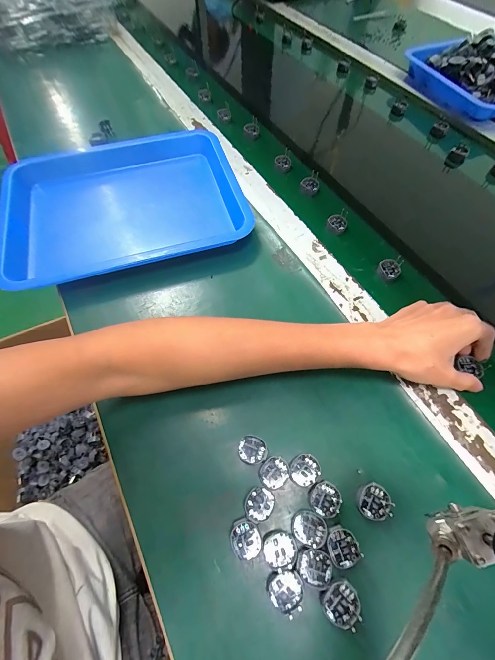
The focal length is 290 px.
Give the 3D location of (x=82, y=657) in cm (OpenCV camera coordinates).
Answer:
(-17.3, 34.3, 30.0)

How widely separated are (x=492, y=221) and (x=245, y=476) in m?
0.623

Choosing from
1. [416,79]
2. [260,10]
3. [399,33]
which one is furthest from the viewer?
[260,10]

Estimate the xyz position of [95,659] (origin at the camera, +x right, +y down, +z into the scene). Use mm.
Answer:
(-165, 358, 312)

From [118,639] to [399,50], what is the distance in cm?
128.8

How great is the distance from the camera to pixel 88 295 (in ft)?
1.241

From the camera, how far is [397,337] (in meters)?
0.276

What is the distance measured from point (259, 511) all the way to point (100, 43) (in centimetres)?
115.4

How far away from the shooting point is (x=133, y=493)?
0.272 meters

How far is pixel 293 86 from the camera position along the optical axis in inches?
37.66

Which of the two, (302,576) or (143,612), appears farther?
(143,612)

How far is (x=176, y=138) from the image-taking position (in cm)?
49.4

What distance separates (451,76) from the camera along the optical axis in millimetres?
622

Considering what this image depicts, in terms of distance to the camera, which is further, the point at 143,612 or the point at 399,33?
the point at 399,33

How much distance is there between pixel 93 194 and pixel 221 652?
0.582m

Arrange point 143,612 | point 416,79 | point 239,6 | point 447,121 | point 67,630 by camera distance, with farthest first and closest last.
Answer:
point 239,6, point 416,79, point 447,121, point 143,612, point 67,630

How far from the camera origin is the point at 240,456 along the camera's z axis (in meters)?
0.276

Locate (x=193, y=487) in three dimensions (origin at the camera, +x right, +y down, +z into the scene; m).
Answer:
(-0.050, 0.147, 0.271)

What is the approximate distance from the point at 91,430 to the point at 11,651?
52.7 cm

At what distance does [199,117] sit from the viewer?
0.577m

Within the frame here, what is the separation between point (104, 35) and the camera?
0.778 m

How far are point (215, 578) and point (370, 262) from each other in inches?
15.65

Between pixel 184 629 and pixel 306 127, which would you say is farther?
pixel 306 127
